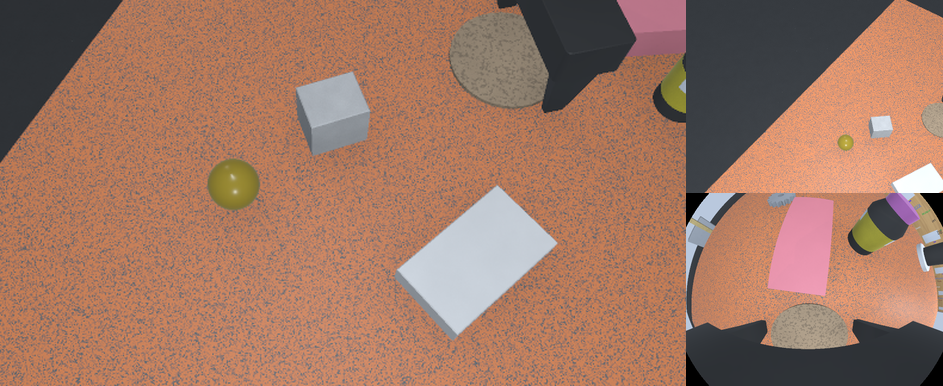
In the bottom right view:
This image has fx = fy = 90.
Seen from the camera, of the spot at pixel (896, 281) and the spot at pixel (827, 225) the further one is the spot at pixel (896, 281).
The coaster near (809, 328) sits 9.6 centimeters from the camera.
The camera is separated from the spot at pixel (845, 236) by 9.9 centimeters.
